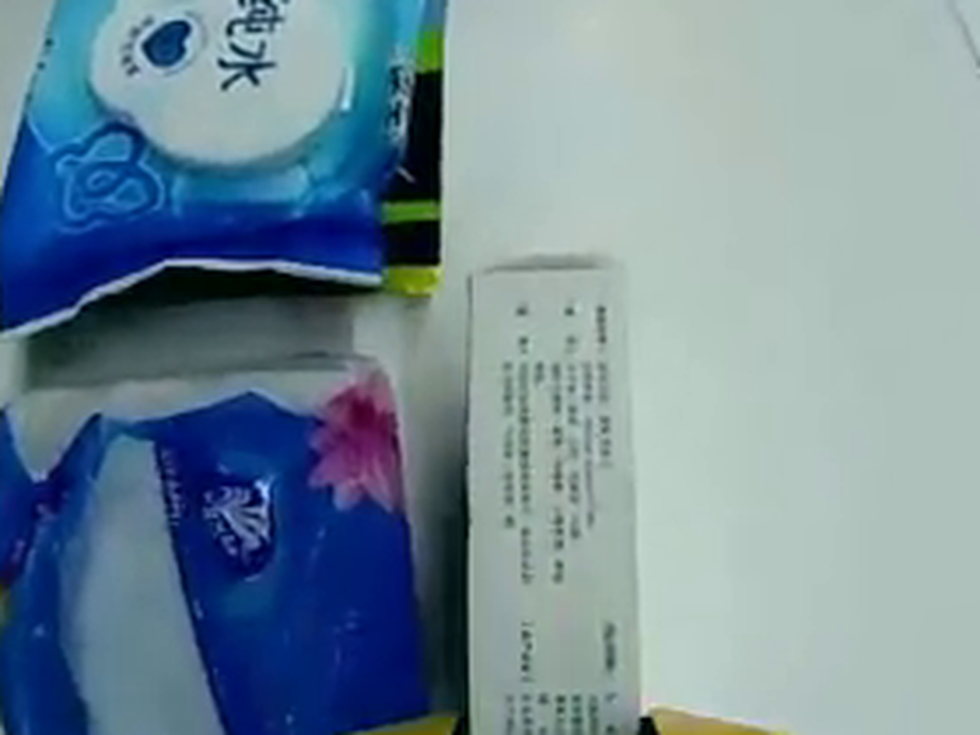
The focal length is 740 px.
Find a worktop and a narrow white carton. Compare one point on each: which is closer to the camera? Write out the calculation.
Worktop: at (834, 446), depth ≈ 19.7 cm
Narrow white carton: at (554, 586), depth ≈ 11.7 cm
Compare the depths: 11.7 < 19.7
Closer to the camera: narrow white carton
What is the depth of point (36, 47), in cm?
19.0
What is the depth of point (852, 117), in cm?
23.1
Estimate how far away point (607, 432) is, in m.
0.126
